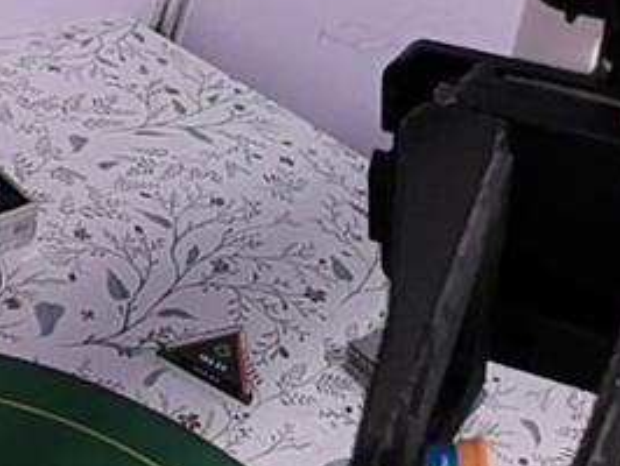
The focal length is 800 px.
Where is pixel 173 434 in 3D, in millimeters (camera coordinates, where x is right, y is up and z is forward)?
(-80, -113, 440)

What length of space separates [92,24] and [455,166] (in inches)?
32.78

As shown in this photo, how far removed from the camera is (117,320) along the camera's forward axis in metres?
0.506

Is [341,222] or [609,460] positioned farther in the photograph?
[341,222]

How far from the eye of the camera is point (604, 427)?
0.113 m

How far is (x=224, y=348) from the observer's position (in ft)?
1.667

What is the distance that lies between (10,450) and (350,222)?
0.401 meters

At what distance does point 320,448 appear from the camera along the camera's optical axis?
1.542ft

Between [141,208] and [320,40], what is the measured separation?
378 mm

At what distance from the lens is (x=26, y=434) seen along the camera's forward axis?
40.1cm

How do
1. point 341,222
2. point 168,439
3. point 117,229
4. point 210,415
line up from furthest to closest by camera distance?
point 341,222, point 117,229, point 210,415, point 168,439

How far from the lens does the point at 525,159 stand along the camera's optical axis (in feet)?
0.487

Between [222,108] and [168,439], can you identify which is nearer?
[168,439]

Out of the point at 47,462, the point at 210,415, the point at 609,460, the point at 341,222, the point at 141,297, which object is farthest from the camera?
the point at 341,222

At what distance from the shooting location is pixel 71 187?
60.9 centimetres

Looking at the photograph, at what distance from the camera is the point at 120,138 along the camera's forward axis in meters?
0.697

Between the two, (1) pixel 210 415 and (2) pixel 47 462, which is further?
(1) pixel 210 415

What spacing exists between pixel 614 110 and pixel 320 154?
0.664 meters

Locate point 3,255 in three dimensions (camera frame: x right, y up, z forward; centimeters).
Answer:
(-20.9, -1.4, 51.4)

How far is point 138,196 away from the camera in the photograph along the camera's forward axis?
2.065 ft

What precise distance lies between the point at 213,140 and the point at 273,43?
23.5 centimetres

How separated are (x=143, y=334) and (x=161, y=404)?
2.36 inches

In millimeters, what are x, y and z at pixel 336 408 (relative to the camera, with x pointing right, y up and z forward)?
(16, -113, 505)
